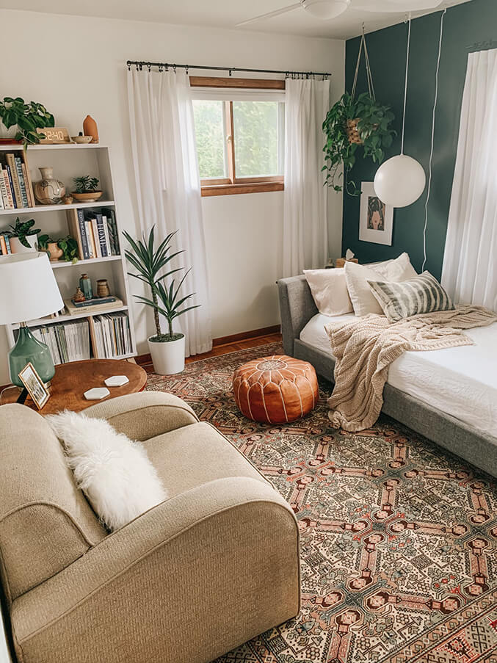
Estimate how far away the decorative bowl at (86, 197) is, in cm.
337.3
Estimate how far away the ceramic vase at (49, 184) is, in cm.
329.1
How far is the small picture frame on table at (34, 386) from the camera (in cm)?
226.0
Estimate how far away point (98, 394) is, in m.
2.379
